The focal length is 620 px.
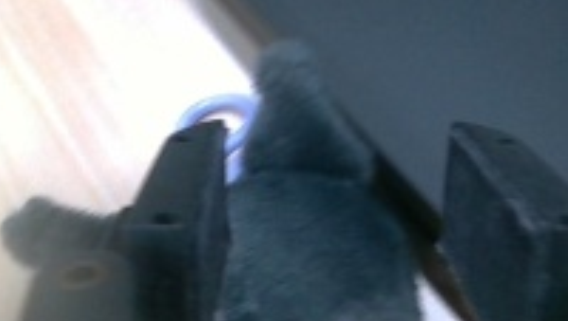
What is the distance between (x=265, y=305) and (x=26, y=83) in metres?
0.135

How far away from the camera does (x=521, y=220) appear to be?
0.074 m

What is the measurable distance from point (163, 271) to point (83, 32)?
171 millimetres

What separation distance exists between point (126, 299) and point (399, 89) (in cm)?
14.1

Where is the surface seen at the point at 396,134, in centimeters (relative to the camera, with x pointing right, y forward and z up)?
(3.4, 18.6, 0.8)

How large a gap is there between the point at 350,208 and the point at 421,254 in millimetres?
37

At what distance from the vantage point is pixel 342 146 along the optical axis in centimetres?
15.3

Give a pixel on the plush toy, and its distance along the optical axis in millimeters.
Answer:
(308, 248), 136 millimeters

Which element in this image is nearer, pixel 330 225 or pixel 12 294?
pixel 330 225

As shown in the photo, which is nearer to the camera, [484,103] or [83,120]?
[484,103]

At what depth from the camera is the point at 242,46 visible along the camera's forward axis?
0.688 ft

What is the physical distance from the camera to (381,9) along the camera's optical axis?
205 millimetres

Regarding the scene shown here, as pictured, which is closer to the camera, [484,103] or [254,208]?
[254,208]

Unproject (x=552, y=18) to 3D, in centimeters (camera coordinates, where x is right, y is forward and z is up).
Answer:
(8.5, 19.4, 4.5)

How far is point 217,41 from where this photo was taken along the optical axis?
213 millimetres

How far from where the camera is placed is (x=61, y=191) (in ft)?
0.645

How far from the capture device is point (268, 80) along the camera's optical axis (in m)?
0.159

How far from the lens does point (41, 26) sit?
0.743ft

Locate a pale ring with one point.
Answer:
[214,109]
